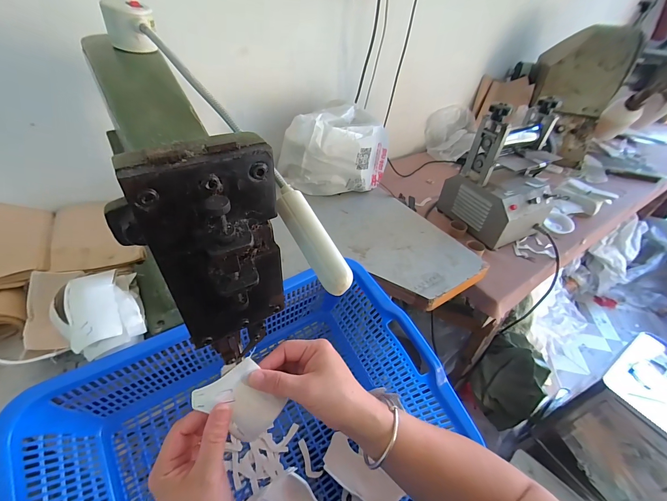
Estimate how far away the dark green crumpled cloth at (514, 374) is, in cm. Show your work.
Edge pixels: (485, 350), (536, 408)
Actual size: about 23.9 cm
Size in the image = sqrt((536 - 485)^2 + (408 - 350)^2) = 77 px
Focal length: about 300 px
Depth = focal length * actual size / size in the image = 300 * 23.9 / 77 = 93.1 cm
